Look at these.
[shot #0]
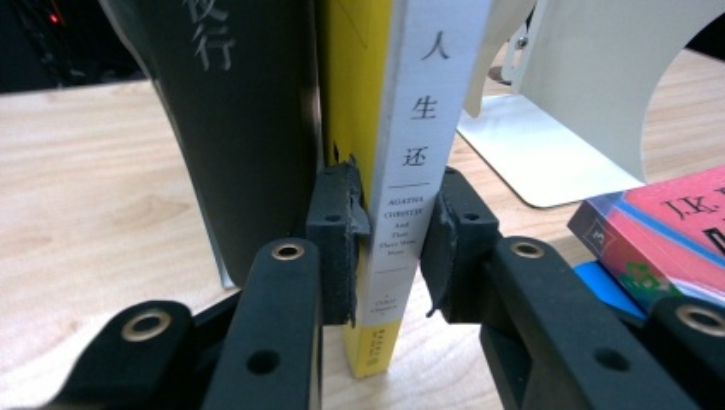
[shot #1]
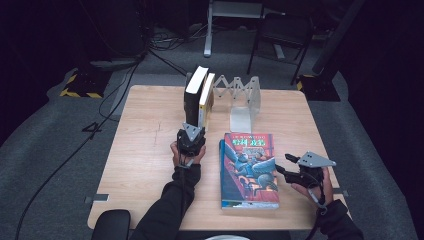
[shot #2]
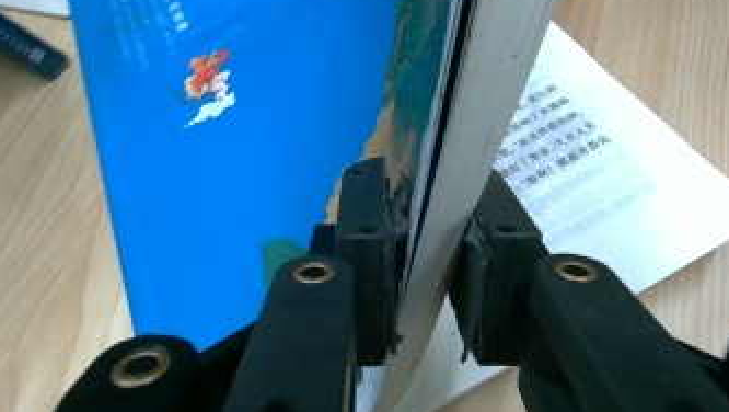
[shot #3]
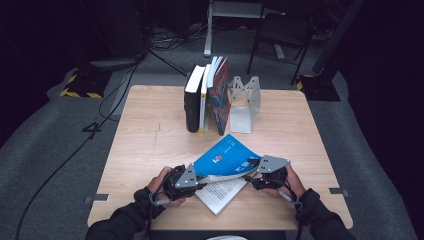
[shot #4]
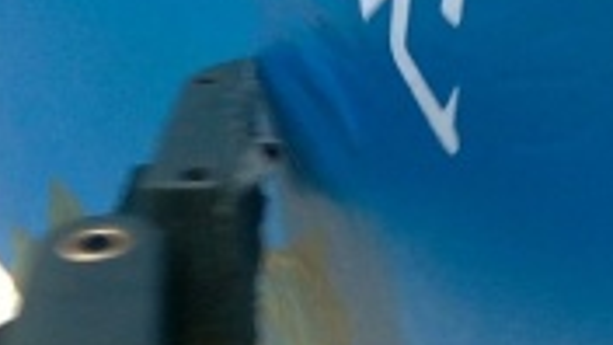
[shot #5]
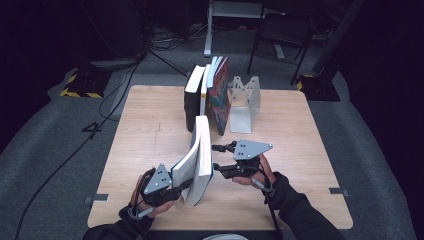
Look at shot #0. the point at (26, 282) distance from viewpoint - 166 mm.
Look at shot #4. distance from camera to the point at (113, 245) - 69 mm.
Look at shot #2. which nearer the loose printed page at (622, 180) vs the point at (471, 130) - The point at (471, 130).
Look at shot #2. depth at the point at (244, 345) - 73 mm.
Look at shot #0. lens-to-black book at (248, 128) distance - 112 mm.
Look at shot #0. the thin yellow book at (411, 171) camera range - 77 mm.
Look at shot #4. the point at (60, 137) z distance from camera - 155 mm.
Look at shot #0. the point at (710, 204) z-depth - 144 mm.
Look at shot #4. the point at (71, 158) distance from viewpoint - 155 mm.
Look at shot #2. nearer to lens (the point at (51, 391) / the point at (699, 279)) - The point at (699, 279).
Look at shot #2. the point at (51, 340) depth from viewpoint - 173 mm.
